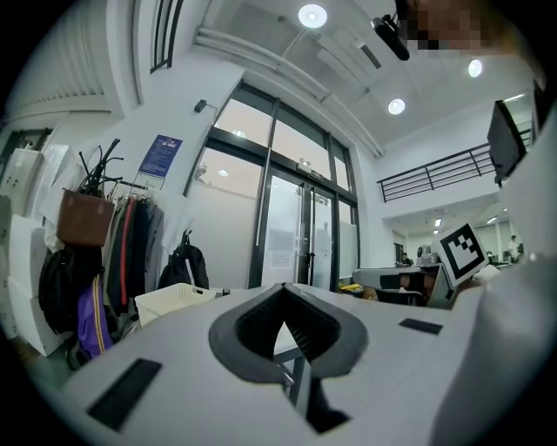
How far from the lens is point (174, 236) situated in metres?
0.80

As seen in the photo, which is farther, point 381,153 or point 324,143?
point 381,153

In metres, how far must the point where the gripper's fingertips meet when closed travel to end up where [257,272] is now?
1.60

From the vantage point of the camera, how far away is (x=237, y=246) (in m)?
1.53

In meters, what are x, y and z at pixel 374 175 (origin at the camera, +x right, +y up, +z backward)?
(3.265, 1.581, -3.869)

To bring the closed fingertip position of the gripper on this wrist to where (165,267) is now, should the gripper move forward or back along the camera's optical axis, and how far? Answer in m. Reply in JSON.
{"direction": "forward", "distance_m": 0.593}

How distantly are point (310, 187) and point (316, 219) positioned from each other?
0.59 meters

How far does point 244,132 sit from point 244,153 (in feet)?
1.34

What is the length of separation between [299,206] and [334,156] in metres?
2.14

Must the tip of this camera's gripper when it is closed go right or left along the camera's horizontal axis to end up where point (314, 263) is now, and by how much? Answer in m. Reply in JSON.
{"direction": "right", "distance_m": 0.557}

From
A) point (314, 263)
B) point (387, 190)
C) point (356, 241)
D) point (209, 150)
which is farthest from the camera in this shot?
point (387, 190)

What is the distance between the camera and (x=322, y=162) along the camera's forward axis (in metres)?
2.76

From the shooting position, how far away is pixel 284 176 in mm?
2066

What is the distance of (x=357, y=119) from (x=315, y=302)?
4.52m

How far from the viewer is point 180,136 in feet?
3.38

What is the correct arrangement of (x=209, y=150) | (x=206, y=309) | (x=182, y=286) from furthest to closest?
(x=209, y=150) > (x=182, y=286) > (x=206, y=309)

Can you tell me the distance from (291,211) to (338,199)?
50.86 inches

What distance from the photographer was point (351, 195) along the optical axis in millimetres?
3074

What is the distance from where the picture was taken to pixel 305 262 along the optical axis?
1.98m

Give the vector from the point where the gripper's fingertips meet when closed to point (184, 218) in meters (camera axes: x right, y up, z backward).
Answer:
(-0.740, 0.075, -0.769)

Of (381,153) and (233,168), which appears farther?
(381,153)

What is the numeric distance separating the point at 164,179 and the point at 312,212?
6.800 ft

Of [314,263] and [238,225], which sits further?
[314,263]

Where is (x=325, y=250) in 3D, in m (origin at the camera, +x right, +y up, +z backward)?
(0.807, -0.536, -2.290)

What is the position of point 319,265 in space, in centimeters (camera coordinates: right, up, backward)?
(67.7, -76.5, -215.5)

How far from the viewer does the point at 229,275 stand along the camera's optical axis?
4.641ft

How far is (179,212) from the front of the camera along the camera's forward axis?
2.838 ft
